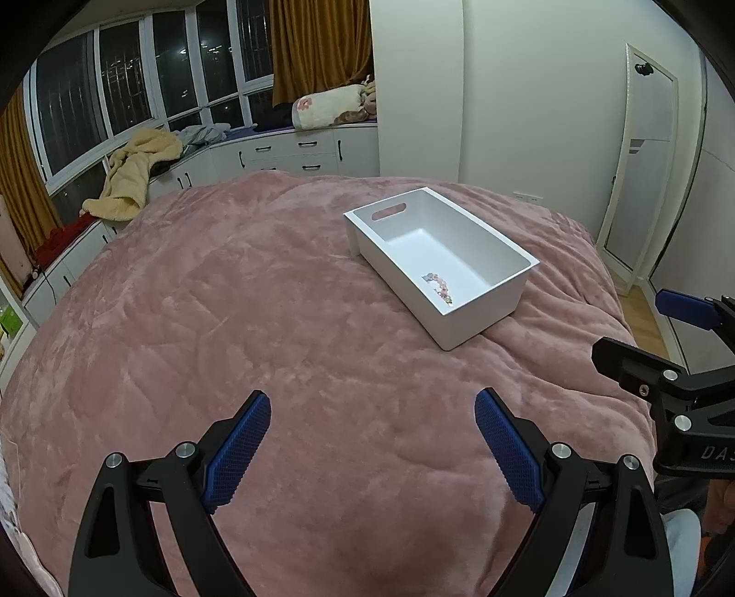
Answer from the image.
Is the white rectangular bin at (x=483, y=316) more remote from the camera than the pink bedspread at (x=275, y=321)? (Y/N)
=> N.
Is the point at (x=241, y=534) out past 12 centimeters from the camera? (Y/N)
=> Y.
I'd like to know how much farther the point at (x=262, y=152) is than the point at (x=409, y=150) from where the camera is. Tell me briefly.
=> Roughly 48.7 centimeters.
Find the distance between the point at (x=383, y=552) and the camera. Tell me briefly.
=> 21.6 centimeters from the camera.
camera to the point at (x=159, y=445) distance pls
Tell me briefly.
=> 28.9 centimeters, roughly.
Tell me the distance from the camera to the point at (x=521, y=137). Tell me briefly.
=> Roughly 97.4 centimeters.
